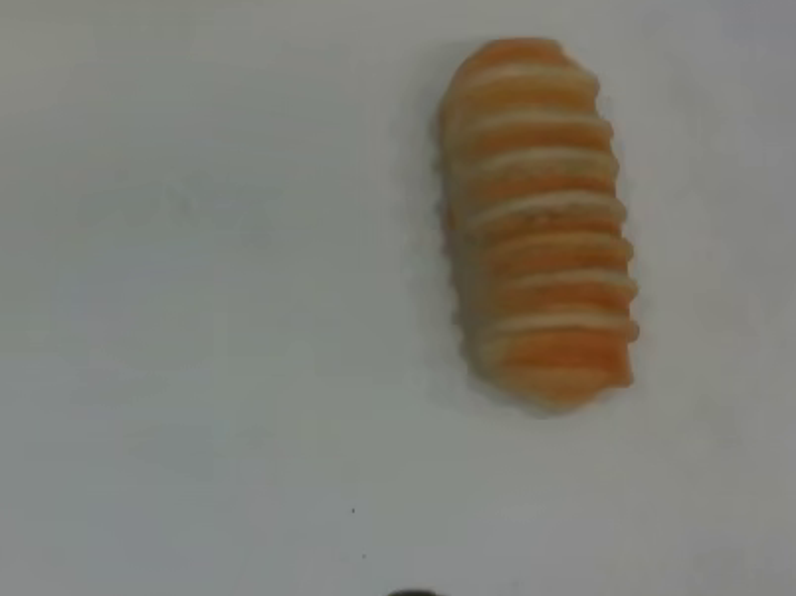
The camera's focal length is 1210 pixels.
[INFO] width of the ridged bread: 6.7 cm
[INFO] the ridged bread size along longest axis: 15.2 cm
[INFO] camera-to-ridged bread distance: 45.3 cm
